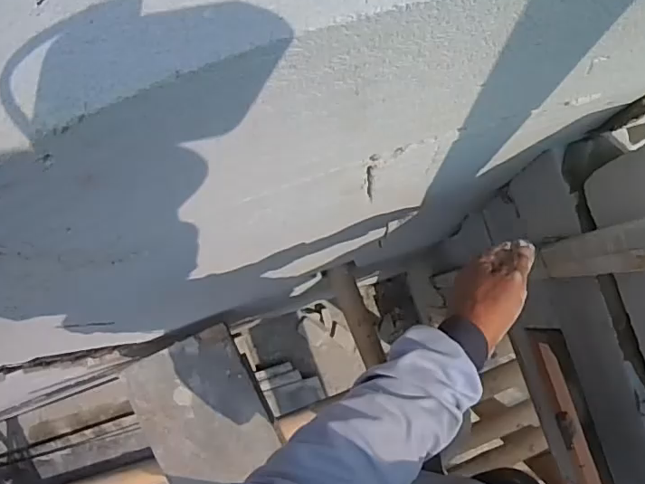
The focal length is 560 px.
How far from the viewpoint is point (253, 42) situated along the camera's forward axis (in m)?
0.183

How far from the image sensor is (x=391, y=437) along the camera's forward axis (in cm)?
36.1

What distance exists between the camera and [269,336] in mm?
2697

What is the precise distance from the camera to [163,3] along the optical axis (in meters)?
0.187

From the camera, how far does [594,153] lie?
54.4 centimetres

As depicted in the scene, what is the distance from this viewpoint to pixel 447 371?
1.288ft

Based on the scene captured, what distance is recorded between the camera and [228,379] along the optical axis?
1.143 m
